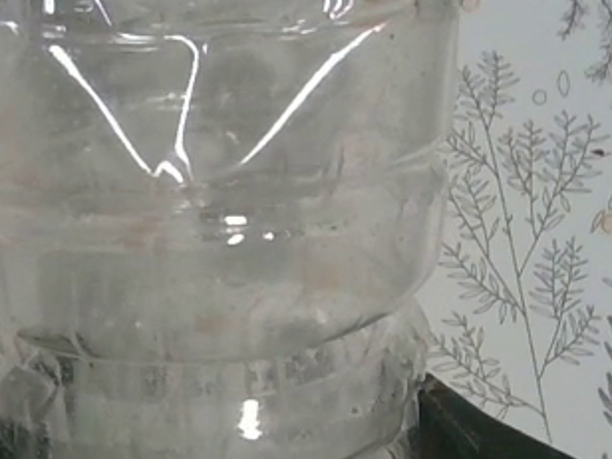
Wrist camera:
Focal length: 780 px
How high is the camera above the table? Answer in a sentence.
It's 34.7 cm up.
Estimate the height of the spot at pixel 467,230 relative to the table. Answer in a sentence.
It's 0.0 cm up.
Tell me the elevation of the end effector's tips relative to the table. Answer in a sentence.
I'd estimate 20.4 cm.
